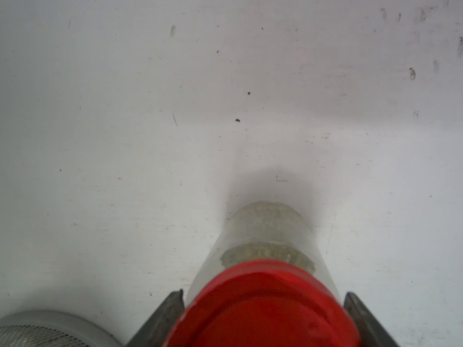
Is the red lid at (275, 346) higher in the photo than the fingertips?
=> No.
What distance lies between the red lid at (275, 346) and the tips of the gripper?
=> The gap between the jaw tips and the red lid is about 2.9 centimeters.
